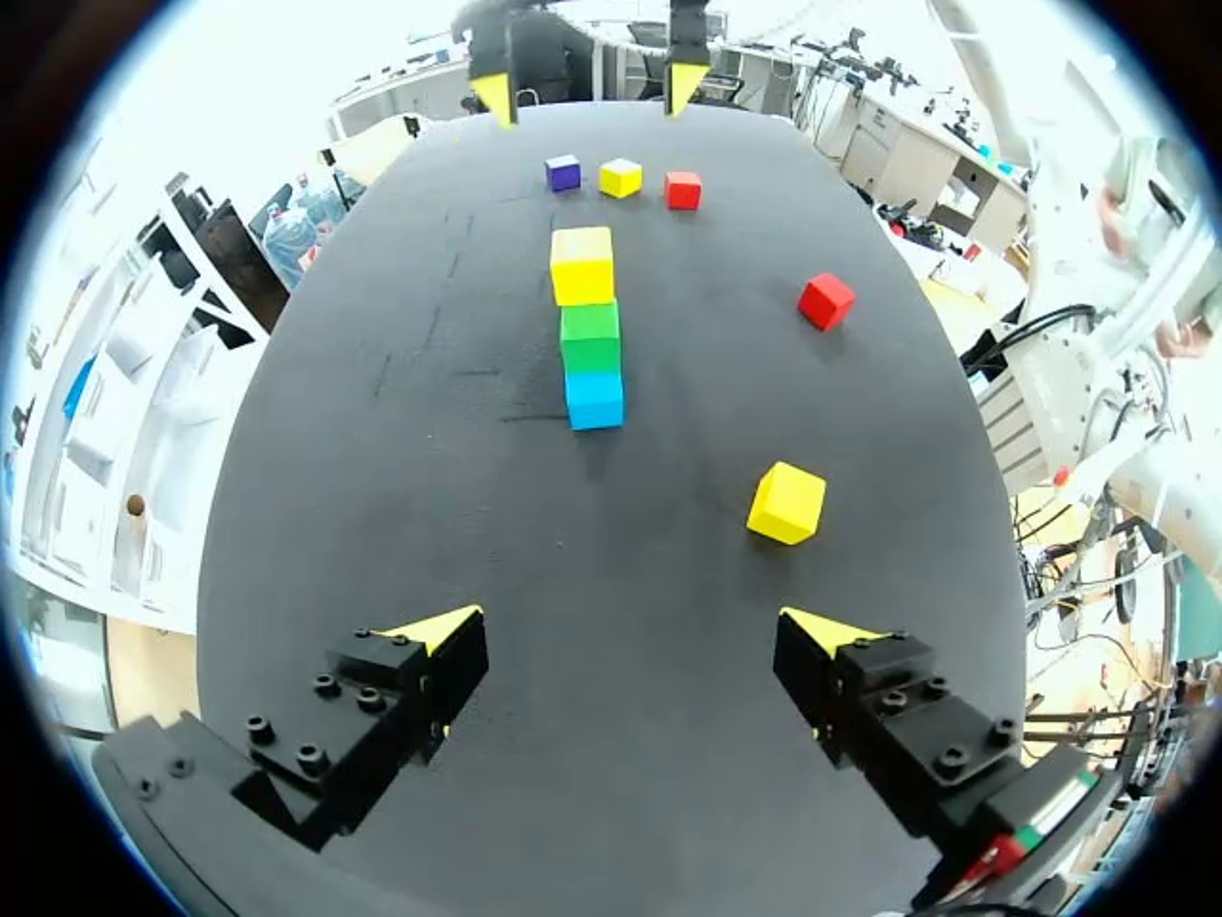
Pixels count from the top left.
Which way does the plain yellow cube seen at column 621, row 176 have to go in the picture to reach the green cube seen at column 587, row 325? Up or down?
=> down
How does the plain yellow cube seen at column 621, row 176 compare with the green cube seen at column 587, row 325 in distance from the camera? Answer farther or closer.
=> farther
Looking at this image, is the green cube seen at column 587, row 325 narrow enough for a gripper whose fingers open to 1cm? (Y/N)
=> N
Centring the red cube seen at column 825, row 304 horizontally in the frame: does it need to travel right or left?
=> left
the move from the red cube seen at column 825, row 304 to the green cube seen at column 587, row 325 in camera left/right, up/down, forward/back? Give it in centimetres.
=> 16.8cm left, then 5.1cm down, then 6.5cm back
